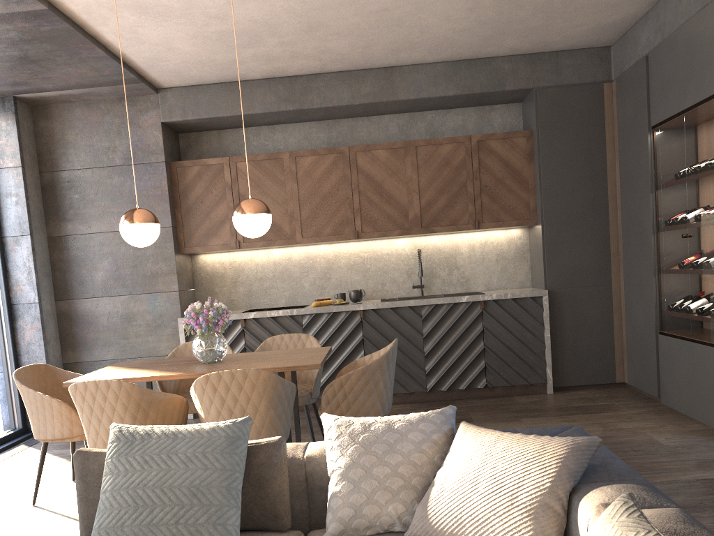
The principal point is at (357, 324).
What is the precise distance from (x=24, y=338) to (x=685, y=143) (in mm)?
5614

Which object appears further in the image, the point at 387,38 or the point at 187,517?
the point at 387,38

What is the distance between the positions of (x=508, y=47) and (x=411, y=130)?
1187mm

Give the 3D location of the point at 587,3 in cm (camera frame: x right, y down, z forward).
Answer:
(167, -233, 446)

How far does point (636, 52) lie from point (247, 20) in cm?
309

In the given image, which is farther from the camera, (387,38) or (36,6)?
(387,38)

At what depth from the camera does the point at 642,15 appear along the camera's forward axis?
189 inches

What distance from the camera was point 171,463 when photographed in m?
2.08

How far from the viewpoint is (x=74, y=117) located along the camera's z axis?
5673 mm

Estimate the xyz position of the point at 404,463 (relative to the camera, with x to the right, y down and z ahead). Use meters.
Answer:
(0.16, 0.48, 2.11)

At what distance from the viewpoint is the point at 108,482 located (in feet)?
6.86

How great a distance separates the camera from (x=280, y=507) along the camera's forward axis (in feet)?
7.22

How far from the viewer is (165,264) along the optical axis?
577 centimetres

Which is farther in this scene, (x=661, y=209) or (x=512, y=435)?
(x=661, y=209)

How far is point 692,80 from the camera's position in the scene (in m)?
4.15

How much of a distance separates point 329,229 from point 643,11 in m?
3.08

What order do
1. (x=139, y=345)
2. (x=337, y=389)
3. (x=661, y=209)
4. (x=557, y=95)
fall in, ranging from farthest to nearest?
(x=139, y=345) → (x=557, y=95) → (x=661, y=209) → (x=337, y=389)

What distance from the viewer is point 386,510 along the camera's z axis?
2051mm

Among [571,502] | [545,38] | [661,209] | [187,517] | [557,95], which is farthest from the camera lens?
[557,95]

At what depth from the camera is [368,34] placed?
4.73 metres

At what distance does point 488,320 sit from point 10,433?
4351 mm

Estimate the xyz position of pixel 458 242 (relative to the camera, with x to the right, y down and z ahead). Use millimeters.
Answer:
(1009, -815, 6126)

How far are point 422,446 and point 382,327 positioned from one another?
3534mm
